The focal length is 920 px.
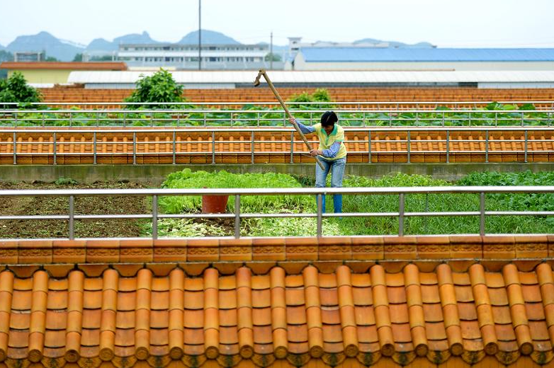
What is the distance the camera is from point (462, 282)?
7.77 meters

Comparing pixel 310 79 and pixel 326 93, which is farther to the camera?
pixel 310 79

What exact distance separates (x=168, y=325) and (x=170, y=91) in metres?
24.0

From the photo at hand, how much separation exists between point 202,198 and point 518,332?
6308 mm

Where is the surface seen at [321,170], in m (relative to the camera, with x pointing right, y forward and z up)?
(0.59, 12.06, 0.18)

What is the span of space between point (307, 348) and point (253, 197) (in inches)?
254

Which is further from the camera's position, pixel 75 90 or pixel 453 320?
pixel 75 90

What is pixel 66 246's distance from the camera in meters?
7.60

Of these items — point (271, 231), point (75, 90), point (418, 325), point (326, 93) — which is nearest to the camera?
point (418, 325)

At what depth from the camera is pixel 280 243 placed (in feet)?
25.4

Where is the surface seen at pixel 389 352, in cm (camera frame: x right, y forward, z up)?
(89, 726, -134)

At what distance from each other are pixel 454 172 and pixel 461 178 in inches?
11.8

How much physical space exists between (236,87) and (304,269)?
46106 mm

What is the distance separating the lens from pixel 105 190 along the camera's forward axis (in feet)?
25.8

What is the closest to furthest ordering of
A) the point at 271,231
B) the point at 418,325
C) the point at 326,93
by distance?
1. the point at 418,325
2. the point at 271,231
3. the point at 326,93

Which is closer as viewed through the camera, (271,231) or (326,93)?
(271,231)

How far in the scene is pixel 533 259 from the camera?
7856mm

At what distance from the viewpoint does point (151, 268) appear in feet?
25.3

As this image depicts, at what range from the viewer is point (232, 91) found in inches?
1720

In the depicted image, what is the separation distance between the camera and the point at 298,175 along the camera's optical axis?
18.6 m

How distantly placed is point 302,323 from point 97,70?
224 feet

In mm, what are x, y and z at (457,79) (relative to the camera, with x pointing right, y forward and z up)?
(10424, 53067, 6042)

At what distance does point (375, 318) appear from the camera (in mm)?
7527
